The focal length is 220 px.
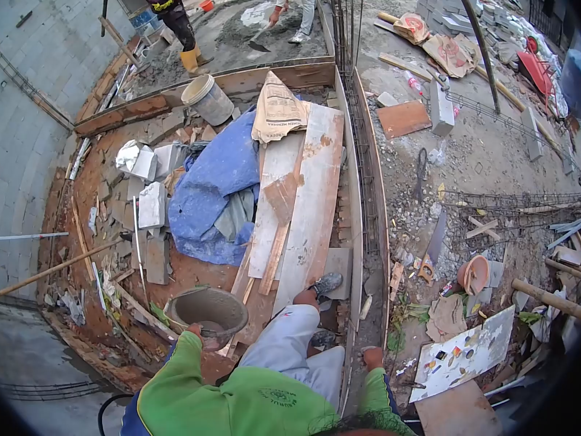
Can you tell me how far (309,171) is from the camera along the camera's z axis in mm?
1327

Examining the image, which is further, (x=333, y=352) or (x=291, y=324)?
(x=333, y=352)

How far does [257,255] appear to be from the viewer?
50.83 inches

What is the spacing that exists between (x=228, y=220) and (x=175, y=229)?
356 mm

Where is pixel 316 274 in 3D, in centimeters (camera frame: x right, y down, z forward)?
(15.2, 33.2, 128.2)

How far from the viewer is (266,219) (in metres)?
1.31

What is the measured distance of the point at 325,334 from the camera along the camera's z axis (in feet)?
3.92

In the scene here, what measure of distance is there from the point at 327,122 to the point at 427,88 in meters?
1.18

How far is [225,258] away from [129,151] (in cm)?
107.1

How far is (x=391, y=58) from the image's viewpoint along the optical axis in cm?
163.0

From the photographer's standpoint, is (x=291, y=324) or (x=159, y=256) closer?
(x=291, y=324)

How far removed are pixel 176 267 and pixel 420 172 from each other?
6.374ft

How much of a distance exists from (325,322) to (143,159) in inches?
64.54

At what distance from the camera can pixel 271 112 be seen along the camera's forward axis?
1.31 metres

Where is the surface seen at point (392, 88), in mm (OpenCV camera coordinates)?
(932, -1083, 1557)

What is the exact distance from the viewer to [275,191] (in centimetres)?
124.0

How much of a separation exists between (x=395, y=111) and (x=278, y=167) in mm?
1079

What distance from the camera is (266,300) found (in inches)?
49.69

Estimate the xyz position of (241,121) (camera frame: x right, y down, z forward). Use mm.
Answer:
(-336, -662, 1413)

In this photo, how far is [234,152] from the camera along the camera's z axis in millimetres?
1317

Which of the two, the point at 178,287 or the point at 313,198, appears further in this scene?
the point at 178,287

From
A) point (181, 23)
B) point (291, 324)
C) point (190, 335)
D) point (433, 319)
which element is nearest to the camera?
point (190, 335)

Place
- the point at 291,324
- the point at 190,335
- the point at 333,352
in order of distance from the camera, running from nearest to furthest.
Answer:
the point at 190,335
the point at 291,324
the point at 333,352
